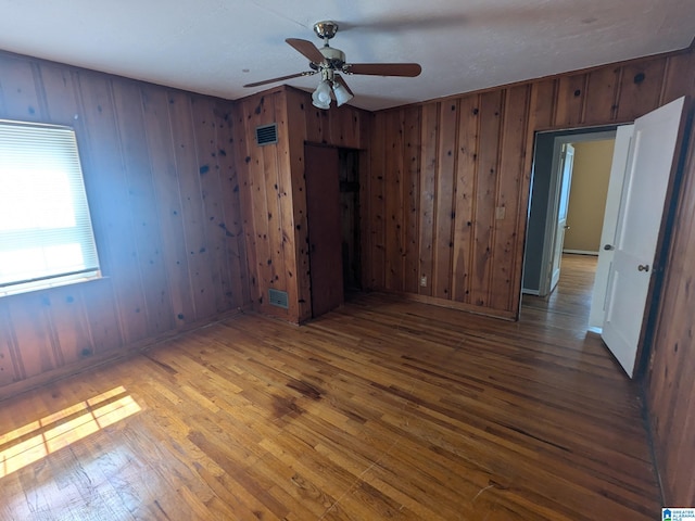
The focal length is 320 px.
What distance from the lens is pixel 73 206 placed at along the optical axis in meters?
2.73

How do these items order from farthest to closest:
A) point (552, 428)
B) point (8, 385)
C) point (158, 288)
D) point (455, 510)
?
1. point (158, 288)
2. point (8, 385)
3. point (552, 428)
4. point (455, 510)

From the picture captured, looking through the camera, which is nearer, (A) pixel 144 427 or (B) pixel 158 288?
(A) pixel 144 427

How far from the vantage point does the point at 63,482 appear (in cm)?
175

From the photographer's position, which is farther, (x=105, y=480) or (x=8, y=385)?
(x=8, y=385)

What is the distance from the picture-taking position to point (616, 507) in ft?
5.03

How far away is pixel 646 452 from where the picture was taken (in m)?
1.85

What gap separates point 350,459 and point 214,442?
858mm

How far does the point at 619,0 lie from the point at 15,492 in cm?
431

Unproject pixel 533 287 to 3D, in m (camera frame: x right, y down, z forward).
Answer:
(2.68, 0.38, 4.62)

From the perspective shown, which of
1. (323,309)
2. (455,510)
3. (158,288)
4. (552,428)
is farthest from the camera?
(323,309)

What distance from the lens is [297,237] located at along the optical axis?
3.63 m

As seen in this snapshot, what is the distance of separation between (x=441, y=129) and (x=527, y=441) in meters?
3.38

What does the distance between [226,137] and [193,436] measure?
3160 millimetres

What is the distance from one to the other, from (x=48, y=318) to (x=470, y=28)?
12.9ft

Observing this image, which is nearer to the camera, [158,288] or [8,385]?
[8,385]

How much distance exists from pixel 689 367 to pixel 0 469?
3738 millimetres

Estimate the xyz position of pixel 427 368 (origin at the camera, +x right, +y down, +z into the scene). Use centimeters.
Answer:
(69, 93, 276)

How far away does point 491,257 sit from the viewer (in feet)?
12.6

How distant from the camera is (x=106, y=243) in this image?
296cm

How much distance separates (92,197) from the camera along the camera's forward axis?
9.32 feet

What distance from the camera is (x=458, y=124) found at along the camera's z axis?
151 inches

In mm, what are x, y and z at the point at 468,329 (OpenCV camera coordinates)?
(1331, 758, 3529)
